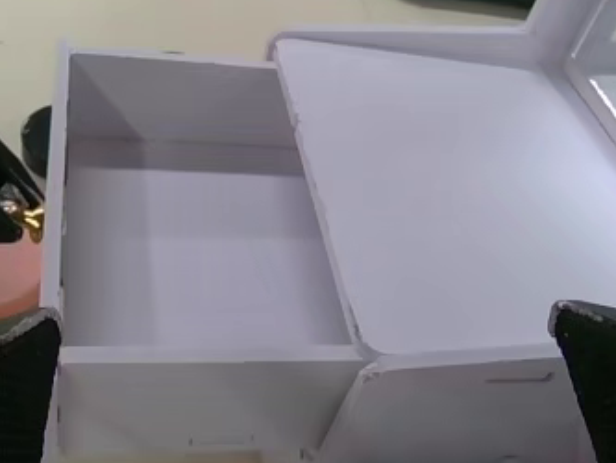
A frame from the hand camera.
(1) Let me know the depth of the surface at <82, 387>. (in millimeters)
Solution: The depth is 166 millimeters.
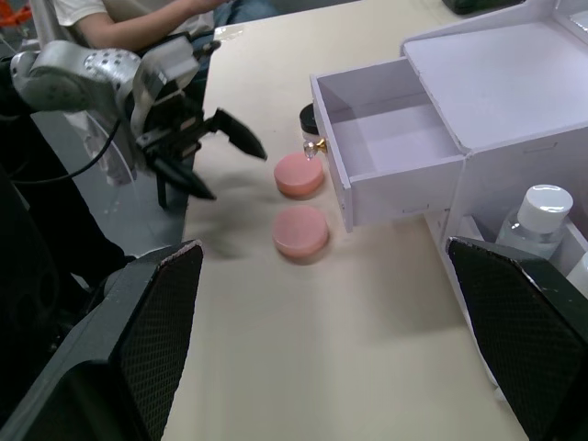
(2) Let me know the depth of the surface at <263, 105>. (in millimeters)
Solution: The depth is 505 millimeters.
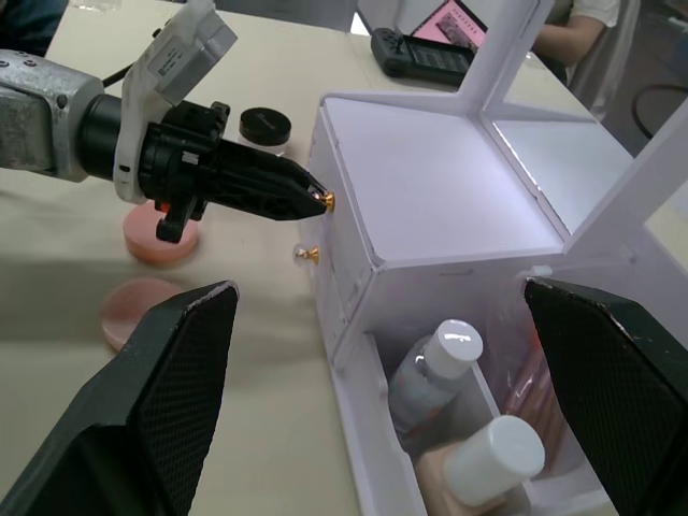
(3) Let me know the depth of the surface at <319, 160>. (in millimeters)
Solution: The depth is 296 millimeters.
